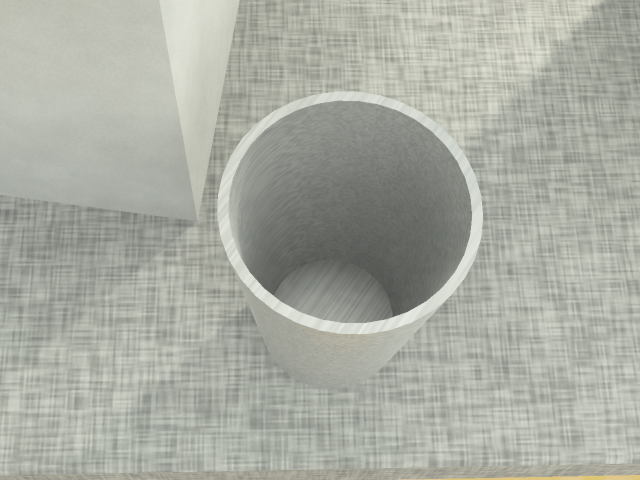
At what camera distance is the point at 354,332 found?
0.256 metres

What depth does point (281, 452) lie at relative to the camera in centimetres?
34.3

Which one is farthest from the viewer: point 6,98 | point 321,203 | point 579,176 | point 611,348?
point 579,176

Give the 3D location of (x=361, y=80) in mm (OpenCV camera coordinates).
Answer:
(17, -64, 402)

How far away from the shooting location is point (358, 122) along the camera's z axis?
291mm

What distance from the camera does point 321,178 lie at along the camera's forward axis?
1.040 feet

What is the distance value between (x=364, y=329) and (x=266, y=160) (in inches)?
2.49

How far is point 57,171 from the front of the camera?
0.350m

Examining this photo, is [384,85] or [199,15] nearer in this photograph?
[199,15]

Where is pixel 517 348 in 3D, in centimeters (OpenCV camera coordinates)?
(7.2, 3.9, 36.2)

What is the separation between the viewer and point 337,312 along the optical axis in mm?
360

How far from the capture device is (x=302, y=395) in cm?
35.1

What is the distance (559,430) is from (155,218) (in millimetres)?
166

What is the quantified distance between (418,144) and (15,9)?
0.382 ft

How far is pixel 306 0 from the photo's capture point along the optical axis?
0.416m

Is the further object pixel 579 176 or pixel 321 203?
pixel 579 176

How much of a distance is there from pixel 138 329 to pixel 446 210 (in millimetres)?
128

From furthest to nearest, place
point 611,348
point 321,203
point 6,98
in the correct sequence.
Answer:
point 611,348 > point 321,203 > point 6,98

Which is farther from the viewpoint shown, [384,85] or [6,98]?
[384,85]

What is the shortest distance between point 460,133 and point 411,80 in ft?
0.099

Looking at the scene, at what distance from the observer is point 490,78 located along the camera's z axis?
0.405 meters

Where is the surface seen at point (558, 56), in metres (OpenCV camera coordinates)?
(0.098, -0.076, 0.410)

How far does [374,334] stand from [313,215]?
8.6cm
